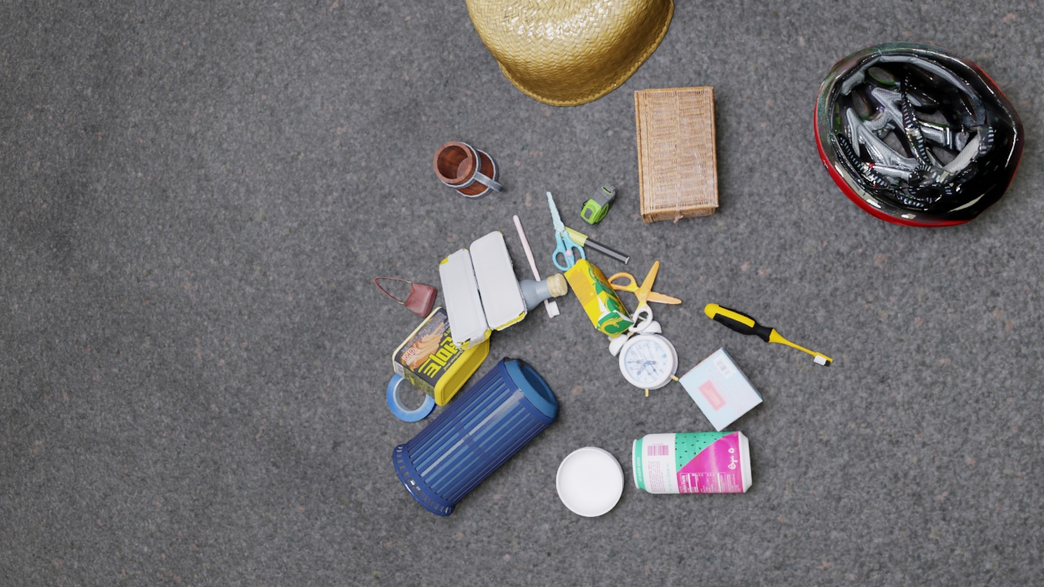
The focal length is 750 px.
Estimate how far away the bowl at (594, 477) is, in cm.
117.4
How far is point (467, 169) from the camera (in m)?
1.17
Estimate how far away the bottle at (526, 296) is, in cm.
119.7
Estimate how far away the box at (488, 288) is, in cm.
119.2
